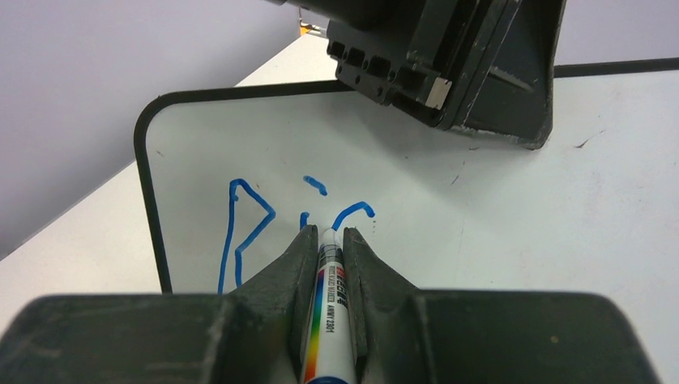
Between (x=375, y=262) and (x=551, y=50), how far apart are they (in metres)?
0.106

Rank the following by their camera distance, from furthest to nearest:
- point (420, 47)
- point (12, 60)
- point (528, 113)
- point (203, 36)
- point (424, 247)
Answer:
point (203, 36), point (12, 60), point (424, 247), point (528, 113), point (420, 47)

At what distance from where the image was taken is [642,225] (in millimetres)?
181

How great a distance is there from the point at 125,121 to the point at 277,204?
0.491 meters

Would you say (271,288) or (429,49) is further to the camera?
(429,49)

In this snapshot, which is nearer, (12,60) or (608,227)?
(608,227)

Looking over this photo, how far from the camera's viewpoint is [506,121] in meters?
0.142

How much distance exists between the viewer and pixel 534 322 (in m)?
0.032

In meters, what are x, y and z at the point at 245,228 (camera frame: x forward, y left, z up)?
(0.172, 0.046, -0.018)

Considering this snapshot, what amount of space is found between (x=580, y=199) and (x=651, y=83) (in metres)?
0.063

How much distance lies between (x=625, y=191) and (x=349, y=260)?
0.160 metres

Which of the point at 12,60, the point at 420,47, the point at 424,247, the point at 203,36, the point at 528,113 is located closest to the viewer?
the point at 420,47

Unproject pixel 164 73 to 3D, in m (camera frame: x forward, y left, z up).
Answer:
(0.563, 0.283, 0.192)

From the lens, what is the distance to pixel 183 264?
0.581 ft

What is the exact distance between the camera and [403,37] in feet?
0.349

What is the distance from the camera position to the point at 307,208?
17.0 cm

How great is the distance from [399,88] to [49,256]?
0.479 metres

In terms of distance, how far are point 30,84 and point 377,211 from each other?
48.8cm

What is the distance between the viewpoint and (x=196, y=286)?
0.595 ft

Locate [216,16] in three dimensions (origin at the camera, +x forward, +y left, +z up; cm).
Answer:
(60.2, 21.3, 30.4)

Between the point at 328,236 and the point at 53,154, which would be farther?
the point at 53,154

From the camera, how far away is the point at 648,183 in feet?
0.580

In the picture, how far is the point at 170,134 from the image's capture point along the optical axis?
0.521 feet
